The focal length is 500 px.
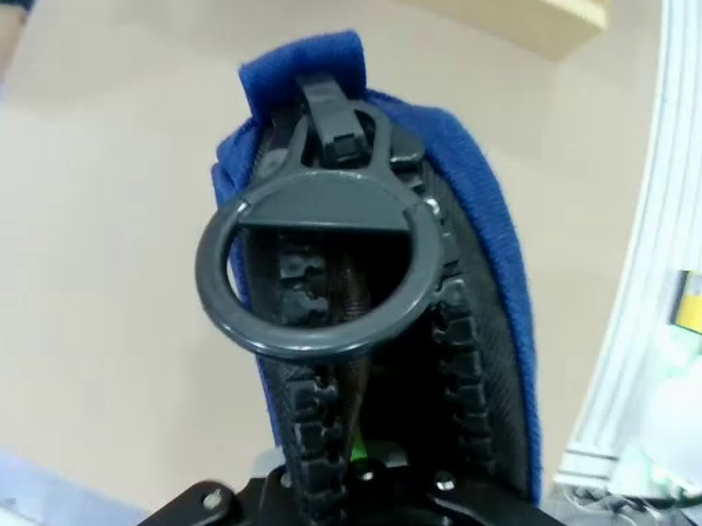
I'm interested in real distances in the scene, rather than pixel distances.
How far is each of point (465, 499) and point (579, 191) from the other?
379mm

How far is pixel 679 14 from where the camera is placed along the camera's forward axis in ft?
1.814

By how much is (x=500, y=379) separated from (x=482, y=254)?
0.027 metres

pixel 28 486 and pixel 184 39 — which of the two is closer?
pixel 184 39

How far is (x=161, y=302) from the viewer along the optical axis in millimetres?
379

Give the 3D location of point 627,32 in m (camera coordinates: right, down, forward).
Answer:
(0.277, -0.230, 0.406)

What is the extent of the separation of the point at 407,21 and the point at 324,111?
342 millimetres

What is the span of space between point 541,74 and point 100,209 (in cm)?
39.6

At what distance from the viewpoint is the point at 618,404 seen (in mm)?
572

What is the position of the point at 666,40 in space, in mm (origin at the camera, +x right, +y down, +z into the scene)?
(448, -314, 554)

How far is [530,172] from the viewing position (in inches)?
15.88

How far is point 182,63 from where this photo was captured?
0.370 m

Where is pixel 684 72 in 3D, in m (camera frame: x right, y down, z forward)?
(0.475, -0.272, 0.559)

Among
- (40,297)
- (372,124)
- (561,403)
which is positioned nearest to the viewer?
(372,124)

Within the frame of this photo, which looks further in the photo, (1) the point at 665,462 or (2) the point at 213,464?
(1) the point at 665,462

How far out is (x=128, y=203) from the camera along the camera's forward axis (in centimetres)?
37.2

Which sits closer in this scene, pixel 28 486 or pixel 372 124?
pixel 372 124

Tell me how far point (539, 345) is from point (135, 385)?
348 mm

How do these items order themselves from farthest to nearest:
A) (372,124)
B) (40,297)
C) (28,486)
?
(28,486) > (40,297) > (372,124)

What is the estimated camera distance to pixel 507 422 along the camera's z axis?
10.2 centimetres

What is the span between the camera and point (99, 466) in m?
0.381

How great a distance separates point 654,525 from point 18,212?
5.998 ft

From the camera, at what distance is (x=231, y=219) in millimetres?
89
